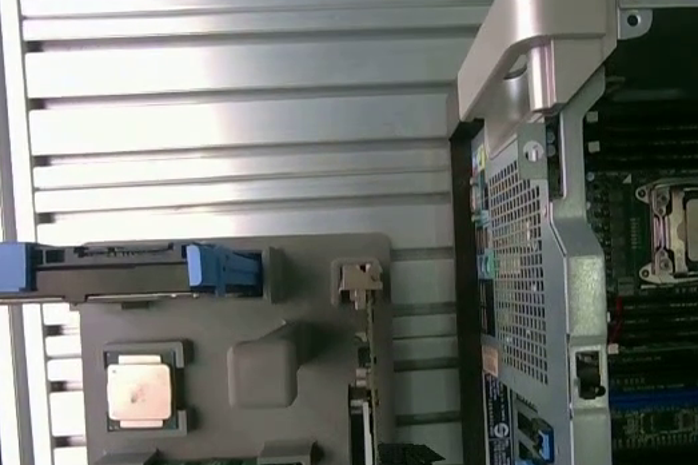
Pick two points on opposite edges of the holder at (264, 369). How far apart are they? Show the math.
Actual span ≈ 21.8 cm
Edges: (83, 392), (392, 375)
Apparent span = √((392 - 83)² + (392 - 375)²) = 309 px
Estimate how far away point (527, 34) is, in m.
0.212
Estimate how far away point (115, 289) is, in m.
0.217
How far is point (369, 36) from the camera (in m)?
0.374
